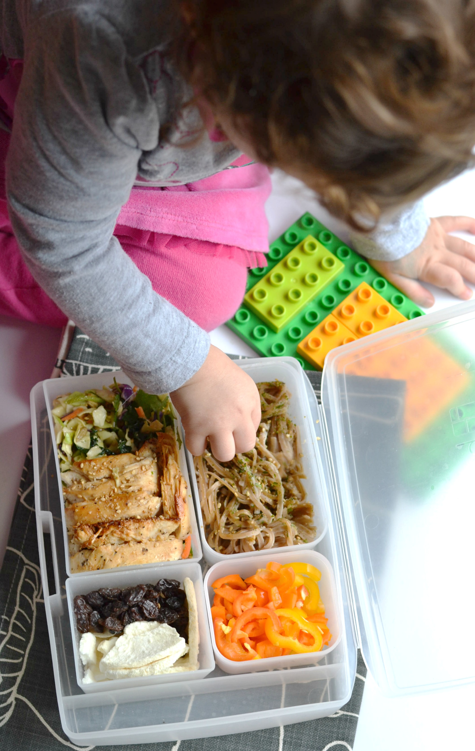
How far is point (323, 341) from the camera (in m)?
0.585
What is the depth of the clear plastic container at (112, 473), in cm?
54.3
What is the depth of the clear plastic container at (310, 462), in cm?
54.3
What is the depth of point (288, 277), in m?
0.592
